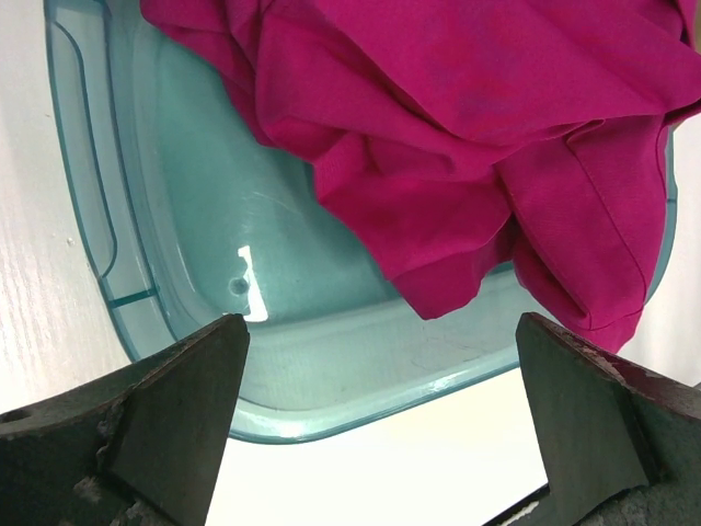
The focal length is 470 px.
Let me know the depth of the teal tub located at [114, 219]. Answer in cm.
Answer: ~16.7 centimeters
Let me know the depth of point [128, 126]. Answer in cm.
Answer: ~23.6 centimeters
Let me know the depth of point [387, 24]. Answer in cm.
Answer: ~21.8 centimeters
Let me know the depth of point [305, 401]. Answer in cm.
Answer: ~21.1 centimeters
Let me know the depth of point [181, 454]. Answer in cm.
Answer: ~10.3 centimeters
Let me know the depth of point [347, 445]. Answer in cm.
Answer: ~30.9 centimeters
